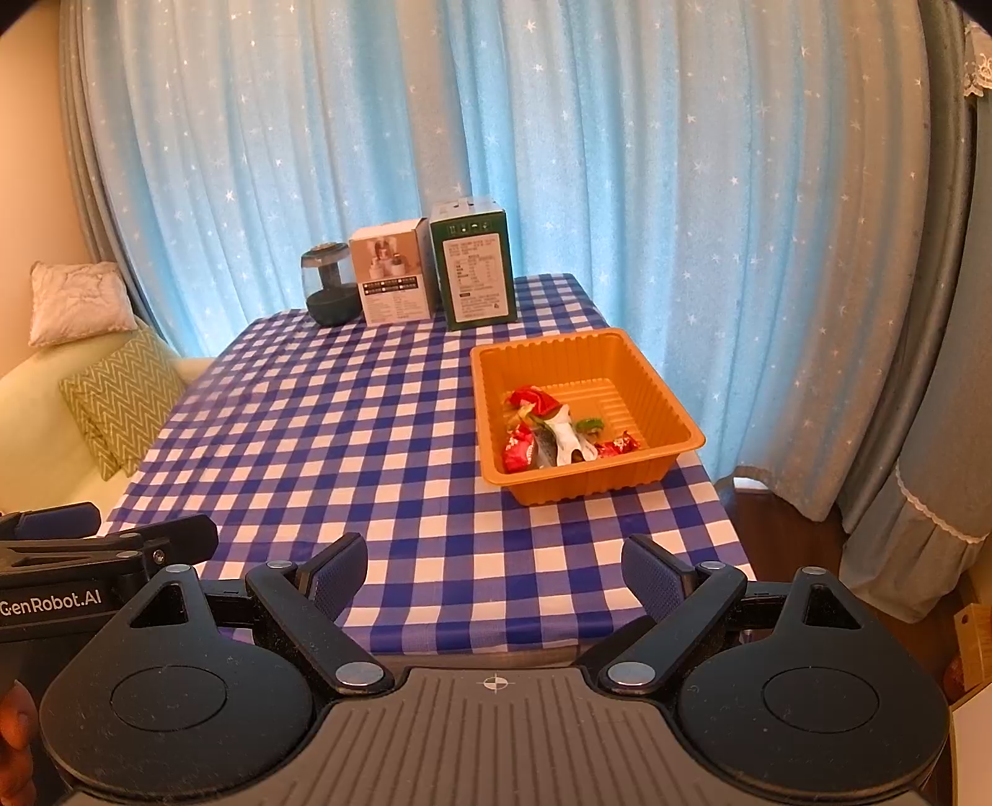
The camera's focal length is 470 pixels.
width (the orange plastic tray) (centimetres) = 21.7
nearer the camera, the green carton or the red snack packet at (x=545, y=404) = red snack packet
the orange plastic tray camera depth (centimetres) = 63.7
